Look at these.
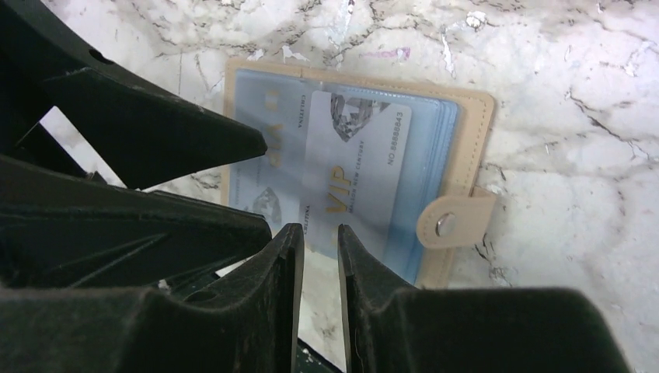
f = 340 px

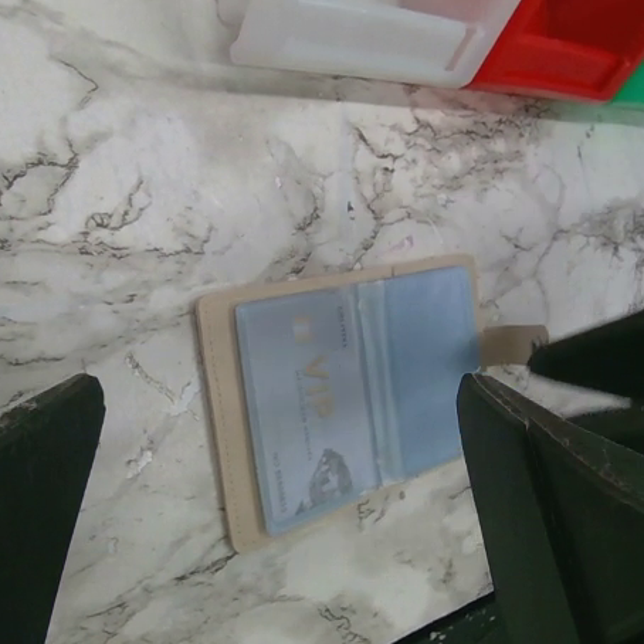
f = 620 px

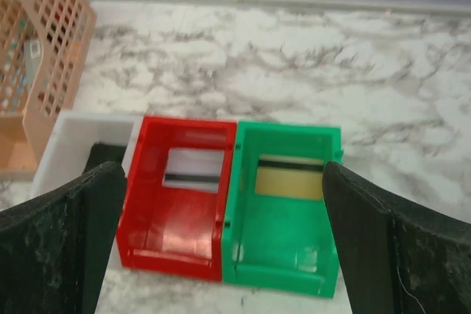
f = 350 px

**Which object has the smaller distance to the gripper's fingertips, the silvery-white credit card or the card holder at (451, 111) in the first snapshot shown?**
silvery-white credit card

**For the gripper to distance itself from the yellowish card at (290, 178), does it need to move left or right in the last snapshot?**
left

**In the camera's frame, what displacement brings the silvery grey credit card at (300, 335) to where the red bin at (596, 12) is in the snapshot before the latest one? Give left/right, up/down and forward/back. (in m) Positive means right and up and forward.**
(0.160, 0.173, 0.073)

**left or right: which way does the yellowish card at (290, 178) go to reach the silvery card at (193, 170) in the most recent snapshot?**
left

